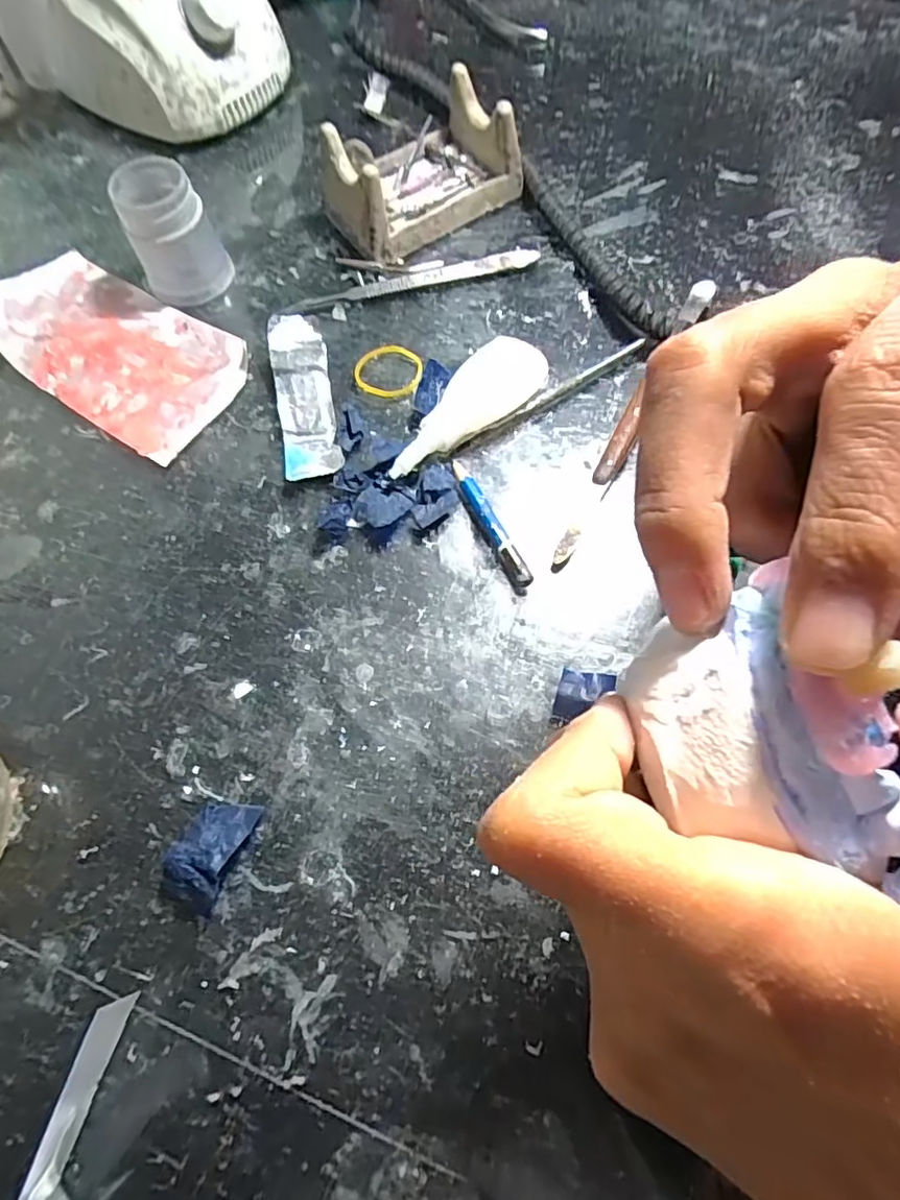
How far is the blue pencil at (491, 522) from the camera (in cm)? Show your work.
Edge pixels: (451, 462), (527, 589)
True span parallel to the image plane ≈ 6.3 cm
Apparent span = sqrt((527 - 451)^2 + (589 - 462)^2) = 148 px
Focal length ≈ 600 px
Depth = focal length * true span / apparent span = 600 * 6.3 / 148 = 25.5 cm
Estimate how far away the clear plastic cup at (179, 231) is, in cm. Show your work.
Edge pixels: (131, 159), (204, 305)
True span parallel to the image plane ≈ 8.2 cm
Apparent span = sqrt((204 - 131)^2 + (305 - 159)^2) = 163 px
Depth = focal length * true span / apparent span = 600 * 8.2 / 163 = 30.2 cm
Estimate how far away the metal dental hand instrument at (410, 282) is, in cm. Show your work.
Edge pixels: (280, 311), (539, 257)
True span parallel to the image plane ≈ 13.9 cm
Apparent span = sqrt((539 - 280)^2 + (311 - 257)^2) = 265 px
Depth = focal length * true span / apparent span = 600 * 13.9 / 265 = 31.5 cm
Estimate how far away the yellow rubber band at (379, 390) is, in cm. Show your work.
Edge pixels: (353, 372), (423, 372)
True span parallel to the image plane ≈ 3.4 cm
Apparent span = 423 - 353 = 70 px
Depth = focal length * true span / apparent span = 600 * 3.4 / 70 = 29.1 cm
